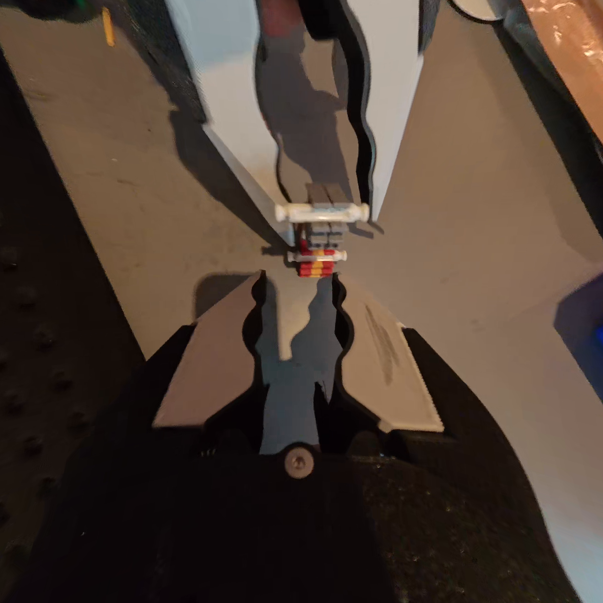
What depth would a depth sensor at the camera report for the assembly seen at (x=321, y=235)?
The assembly seen at (x=321, y=235) sits about 11.1 centimetres away.
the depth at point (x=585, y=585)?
Its depth is about 14.7 centimetres.
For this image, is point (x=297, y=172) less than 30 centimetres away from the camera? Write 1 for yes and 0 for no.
1
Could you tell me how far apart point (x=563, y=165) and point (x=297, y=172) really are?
Roughly 18.7 centimetres in a straight line.
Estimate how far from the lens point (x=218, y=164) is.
I'd estimate 16.2 centimetres.
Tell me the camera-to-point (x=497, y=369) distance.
It's roughly 15.9 centimetres from the lens.
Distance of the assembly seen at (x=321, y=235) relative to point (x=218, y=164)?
Around 9.9 centimetres, point to point.
